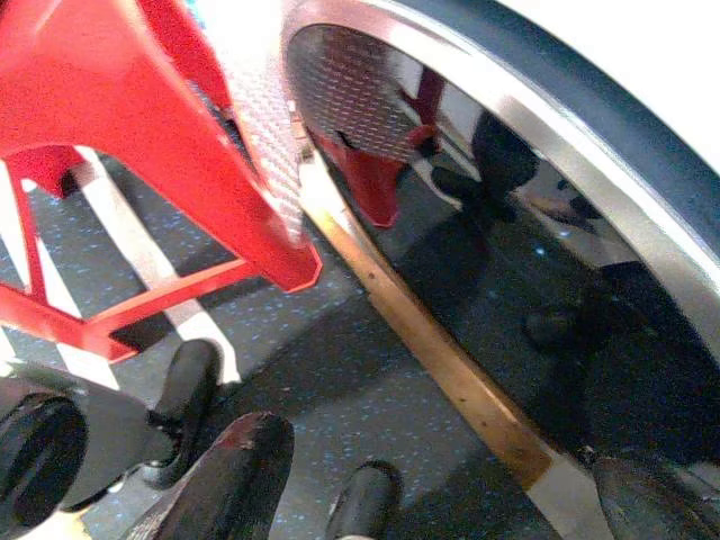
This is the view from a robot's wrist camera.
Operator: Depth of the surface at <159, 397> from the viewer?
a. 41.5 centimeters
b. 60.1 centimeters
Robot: b. 60.1 centimeters
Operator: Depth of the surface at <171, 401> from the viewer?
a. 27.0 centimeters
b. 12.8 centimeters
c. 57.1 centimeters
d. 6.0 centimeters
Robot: c. 57.1 centimeters
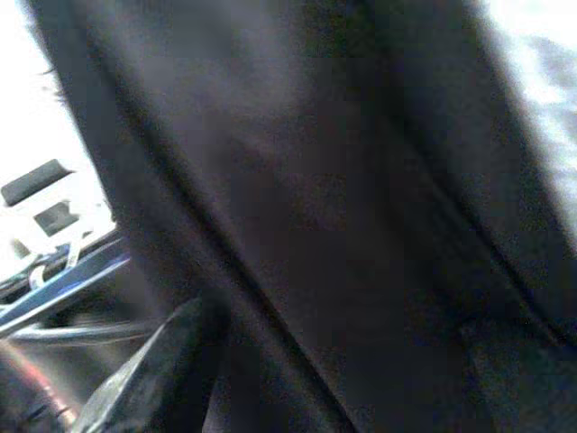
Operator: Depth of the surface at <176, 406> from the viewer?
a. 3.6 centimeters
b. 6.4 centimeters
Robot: b. 6.4 centimeters
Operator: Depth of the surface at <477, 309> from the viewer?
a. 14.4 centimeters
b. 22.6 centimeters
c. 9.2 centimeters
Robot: c. 9.2 centimeters
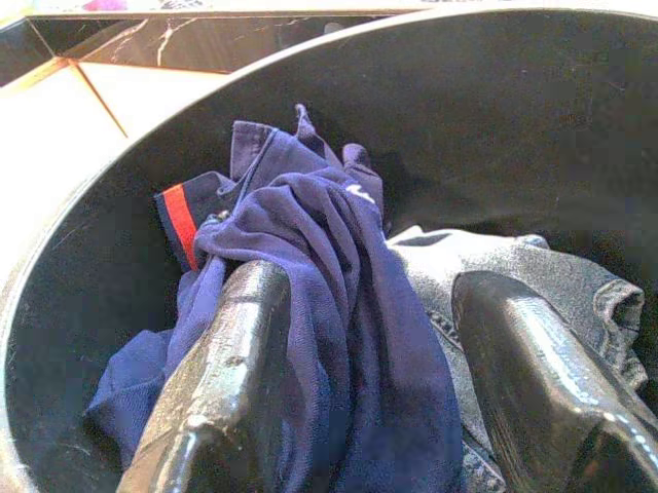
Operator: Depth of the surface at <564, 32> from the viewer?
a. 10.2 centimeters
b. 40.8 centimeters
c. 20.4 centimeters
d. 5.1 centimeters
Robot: c. 20.4 centimeters
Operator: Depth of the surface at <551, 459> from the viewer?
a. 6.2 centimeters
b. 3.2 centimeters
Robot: a. 6.2 centimeters
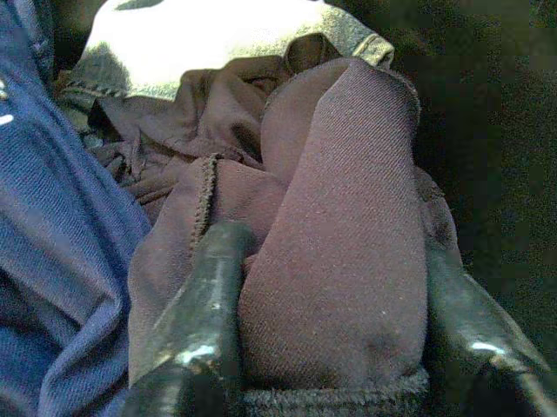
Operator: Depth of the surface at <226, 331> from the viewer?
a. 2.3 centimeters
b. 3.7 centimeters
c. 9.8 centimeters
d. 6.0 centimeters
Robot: d. 6.0 centimeters
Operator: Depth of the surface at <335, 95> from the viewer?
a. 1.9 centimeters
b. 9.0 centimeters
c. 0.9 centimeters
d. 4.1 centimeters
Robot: b. 9.0 centimeters
